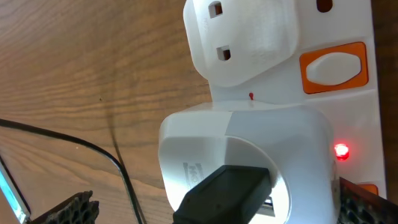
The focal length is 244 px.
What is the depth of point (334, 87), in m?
0.089
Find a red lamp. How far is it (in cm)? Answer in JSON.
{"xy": [343, 150], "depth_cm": 9.2}
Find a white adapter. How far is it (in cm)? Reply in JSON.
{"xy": [246, 162], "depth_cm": 7.5}
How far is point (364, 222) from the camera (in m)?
0.071
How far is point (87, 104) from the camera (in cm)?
23.1
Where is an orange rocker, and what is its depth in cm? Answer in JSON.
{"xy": [335, 63], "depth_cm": 8.7}
